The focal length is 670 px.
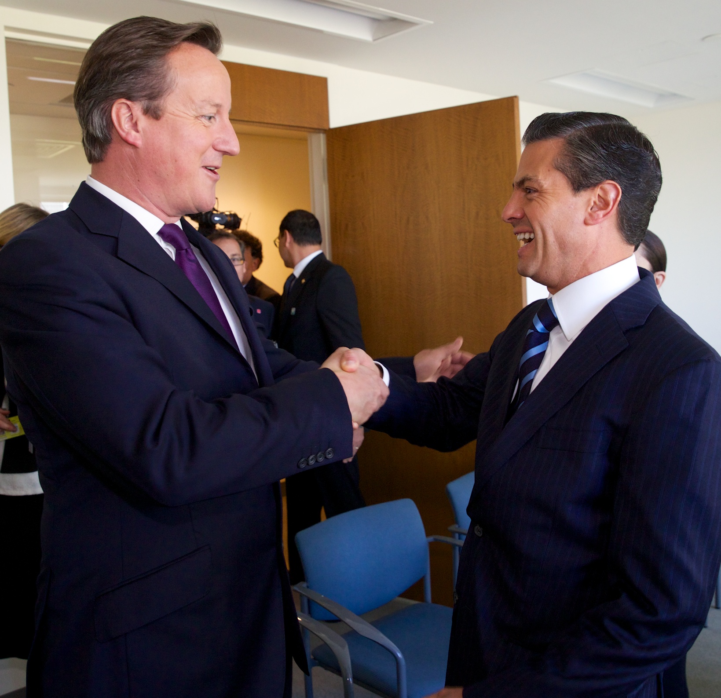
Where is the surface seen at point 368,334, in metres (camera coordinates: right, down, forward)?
(0.05, -0.09, 4.18)

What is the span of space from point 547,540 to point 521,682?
233 mm

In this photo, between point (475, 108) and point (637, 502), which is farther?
point (475, 108)

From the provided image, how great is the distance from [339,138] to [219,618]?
3611 mm

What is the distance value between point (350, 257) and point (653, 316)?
10.4ft

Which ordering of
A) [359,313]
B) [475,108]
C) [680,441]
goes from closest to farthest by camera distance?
[680,441], [475,108], [359,313]

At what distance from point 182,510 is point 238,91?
361 centimetres

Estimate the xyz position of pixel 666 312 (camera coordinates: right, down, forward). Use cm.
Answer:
(56, -7, 122)

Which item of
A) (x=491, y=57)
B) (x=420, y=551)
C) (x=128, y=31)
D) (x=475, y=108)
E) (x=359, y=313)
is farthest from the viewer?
(x=491, y=57)

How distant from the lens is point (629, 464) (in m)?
1.08

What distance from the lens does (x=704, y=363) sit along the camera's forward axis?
1057 millimetres

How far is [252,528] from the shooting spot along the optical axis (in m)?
1.29

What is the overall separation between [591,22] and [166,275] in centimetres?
434

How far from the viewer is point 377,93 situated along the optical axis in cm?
528

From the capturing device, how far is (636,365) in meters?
1.14

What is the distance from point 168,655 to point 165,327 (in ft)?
1.85

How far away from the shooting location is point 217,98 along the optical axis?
133cm

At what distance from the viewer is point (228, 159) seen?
7055 millimetres

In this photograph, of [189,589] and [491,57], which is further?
[491,57]

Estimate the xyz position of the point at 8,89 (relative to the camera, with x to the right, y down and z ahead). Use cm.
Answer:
(-185, -136, 353)

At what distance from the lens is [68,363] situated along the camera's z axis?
1.03 meters

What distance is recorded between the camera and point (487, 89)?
247 inches

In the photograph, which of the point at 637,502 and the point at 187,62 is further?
the point at 187,62
